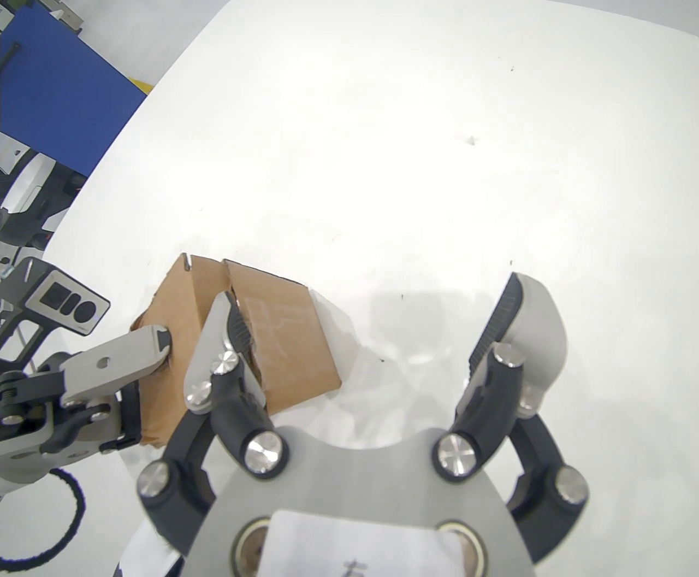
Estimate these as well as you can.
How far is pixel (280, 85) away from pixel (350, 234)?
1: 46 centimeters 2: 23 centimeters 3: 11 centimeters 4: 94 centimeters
2
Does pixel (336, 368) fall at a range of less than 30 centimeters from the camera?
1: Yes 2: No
1
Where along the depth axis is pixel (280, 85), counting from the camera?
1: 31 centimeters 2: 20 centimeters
1
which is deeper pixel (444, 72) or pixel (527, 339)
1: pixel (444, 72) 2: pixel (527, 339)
1
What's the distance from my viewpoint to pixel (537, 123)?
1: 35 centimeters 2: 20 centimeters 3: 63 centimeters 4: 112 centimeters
2
